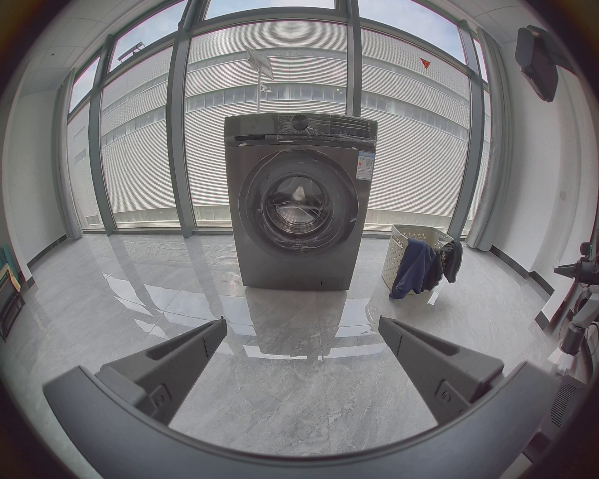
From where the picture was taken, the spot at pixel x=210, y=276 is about 946 millimetres away.
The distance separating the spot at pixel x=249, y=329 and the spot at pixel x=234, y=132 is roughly 808 millimetres.
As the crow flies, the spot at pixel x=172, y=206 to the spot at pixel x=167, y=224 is 246 millimetres.
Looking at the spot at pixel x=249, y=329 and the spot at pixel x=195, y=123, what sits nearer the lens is the spot at pixel x=249, y=329.
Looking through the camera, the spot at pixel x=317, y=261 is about 770 millimetres away.
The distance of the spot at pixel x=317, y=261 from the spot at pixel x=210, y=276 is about 686 millimetres.
